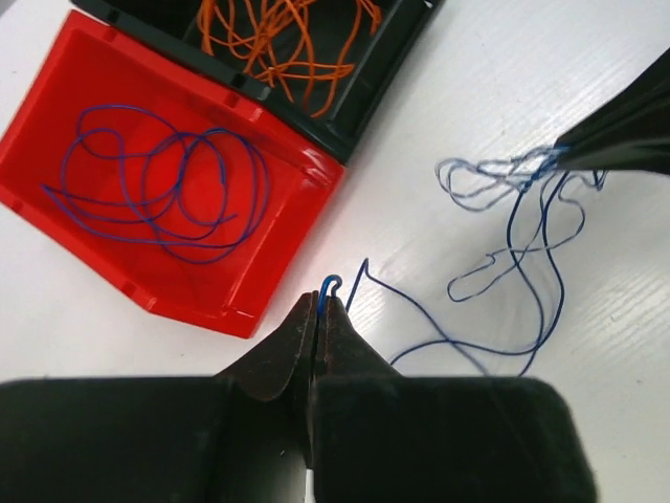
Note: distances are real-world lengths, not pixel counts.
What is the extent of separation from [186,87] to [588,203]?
235 mm

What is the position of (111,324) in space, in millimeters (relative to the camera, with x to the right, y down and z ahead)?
(-172, 51, 308)

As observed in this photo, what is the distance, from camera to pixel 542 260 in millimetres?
241

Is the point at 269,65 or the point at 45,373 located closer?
the point at 269,65

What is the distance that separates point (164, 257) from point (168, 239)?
1.6cm

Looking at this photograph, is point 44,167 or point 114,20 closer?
point 114,20

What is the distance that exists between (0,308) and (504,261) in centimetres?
39.0

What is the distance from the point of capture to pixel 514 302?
0.799ft

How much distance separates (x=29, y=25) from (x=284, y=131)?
0.965 feet

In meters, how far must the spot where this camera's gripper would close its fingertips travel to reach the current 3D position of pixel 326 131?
0.11

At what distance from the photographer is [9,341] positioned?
330mm

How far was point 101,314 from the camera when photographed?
0.31m

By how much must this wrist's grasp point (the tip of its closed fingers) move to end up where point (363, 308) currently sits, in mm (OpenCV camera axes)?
(22, 17, 114)

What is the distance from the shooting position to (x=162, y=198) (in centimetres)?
29.9

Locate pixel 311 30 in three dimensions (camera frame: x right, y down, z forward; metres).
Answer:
(-0.018, -0.154, 0.277)

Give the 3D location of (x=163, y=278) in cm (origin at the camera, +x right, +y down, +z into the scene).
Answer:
(-10.5, 1.2, 24.5)

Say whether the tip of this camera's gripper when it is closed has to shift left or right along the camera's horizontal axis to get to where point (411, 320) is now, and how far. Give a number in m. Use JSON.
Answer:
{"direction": "right", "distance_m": 0.052}

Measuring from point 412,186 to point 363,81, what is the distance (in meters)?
0.07

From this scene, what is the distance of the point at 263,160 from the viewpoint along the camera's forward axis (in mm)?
279

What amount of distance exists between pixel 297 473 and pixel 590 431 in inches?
9.00

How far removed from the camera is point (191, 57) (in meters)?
0.21

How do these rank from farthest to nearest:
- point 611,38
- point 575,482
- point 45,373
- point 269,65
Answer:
1. point 45,373
2. point 269,65
3. point 611,38
4. point 575,482

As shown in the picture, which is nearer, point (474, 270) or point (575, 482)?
point (575, 482)

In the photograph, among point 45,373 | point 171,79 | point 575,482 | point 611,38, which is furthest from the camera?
point 45,373

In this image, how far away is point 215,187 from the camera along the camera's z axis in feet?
0.95

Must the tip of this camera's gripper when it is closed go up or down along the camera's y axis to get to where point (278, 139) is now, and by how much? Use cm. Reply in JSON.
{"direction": "up", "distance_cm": 7.8}

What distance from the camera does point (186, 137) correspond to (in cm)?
29.7
